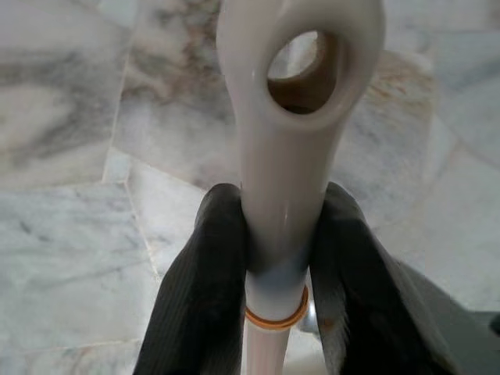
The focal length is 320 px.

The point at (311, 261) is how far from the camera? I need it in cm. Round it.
9 cm
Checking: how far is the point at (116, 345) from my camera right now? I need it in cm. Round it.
65 cm
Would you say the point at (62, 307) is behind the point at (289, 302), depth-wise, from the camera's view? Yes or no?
yes
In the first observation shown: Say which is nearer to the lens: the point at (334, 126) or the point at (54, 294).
the point at (334, 126)
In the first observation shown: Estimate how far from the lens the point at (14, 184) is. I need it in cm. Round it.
64 cm
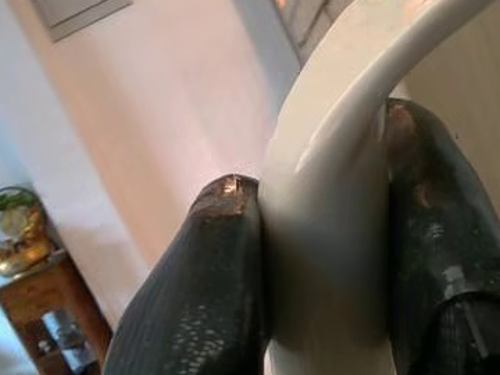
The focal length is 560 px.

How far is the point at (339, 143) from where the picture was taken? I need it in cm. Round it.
7 cm
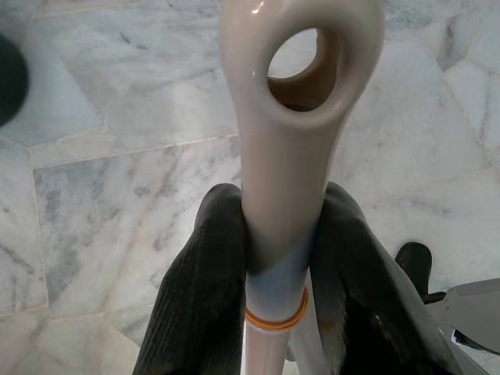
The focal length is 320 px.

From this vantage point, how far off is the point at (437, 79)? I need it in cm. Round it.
69 cm
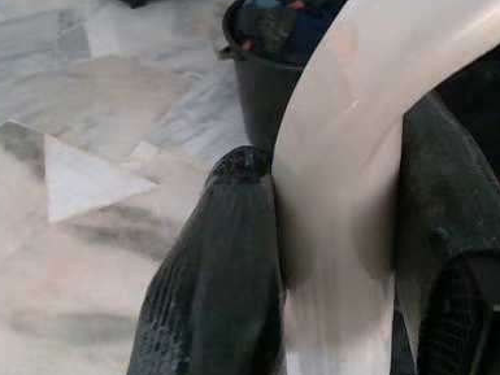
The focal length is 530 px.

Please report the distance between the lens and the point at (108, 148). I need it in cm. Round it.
119 cm
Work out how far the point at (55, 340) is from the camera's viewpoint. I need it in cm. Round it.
89 cm
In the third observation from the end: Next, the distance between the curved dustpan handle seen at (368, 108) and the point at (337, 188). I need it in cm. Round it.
1 cm
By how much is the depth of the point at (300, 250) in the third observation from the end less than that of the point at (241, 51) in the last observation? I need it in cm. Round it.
87 cm
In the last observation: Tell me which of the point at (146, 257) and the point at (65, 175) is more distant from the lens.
the point at (65, 175)
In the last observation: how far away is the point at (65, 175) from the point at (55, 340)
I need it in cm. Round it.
38 cm
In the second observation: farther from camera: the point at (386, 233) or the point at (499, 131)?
the point at (499, 131)
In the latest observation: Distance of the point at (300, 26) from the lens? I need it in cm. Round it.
95 cm
